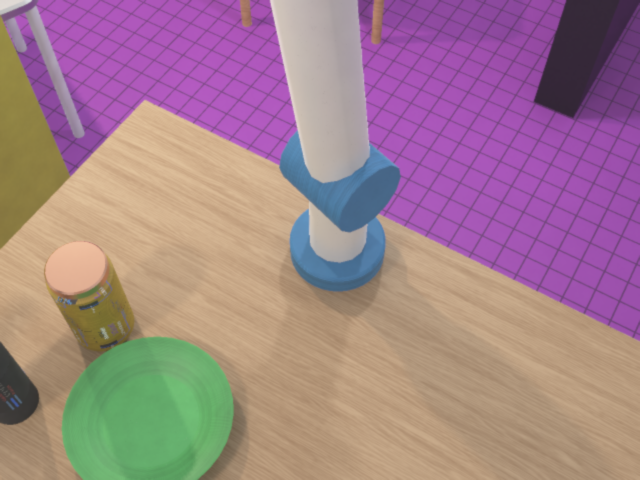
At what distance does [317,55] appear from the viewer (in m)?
0.73

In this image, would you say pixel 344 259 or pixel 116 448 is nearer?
pixel 116 448

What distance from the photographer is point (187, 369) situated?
1021 millimetres

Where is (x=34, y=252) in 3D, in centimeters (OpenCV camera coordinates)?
(-39.8, 1.7, 112.8)

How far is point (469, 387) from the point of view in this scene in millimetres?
1019

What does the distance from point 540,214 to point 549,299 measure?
94.4 centimetres

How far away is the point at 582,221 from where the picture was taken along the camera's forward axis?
1.98 metres

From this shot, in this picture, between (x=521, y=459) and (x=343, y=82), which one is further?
(x=521, y=459)

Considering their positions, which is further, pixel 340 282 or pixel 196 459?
pixel 340 282

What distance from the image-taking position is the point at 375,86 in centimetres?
222.0

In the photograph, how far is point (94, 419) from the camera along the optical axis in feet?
3.25

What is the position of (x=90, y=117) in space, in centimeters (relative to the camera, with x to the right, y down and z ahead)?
(-61.4, -32.8, 216.2)

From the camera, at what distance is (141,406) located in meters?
1.00

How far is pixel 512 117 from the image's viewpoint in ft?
7.08

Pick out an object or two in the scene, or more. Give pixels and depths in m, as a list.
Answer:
- jar [89, 295]: 0.931 m

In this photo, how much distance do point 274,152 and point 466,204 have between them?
509 mm

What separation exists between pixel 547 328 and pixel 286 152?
41.8 centimetres

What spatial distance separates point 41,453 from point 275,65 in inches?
59.25
